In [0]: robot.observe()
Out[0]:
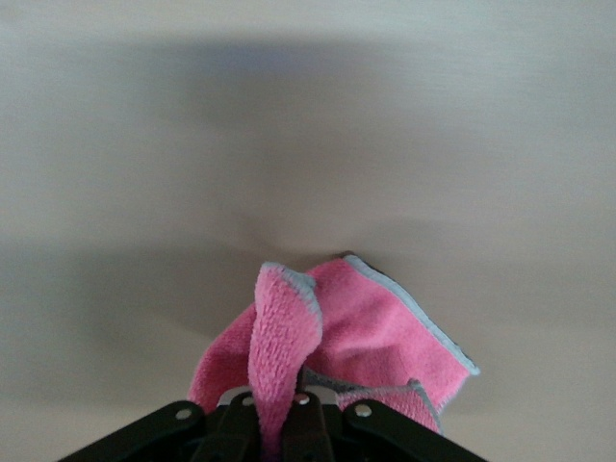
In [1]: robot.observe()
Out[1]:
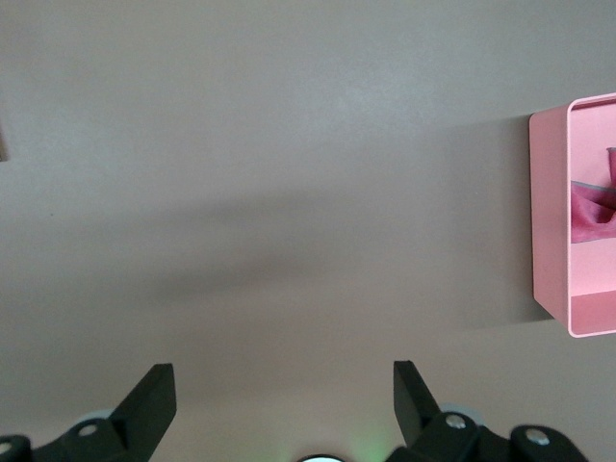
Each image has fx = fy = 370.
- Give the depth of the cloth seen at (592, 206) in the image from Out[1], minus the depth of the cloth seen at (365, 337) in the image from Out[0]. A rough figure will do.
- 36 centimetres
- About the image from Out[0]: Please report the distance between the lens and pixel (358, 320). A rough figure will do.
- 18 centimetres
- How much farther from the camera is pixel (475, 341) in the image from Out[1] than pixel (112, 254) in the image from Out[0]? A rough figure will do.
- 42 centimetres
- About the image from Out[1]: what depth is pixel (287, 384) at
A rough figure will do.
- 65 centimetres
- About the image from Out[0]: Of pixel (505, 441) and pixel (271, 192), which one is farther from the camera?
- Pixel (505, 441)
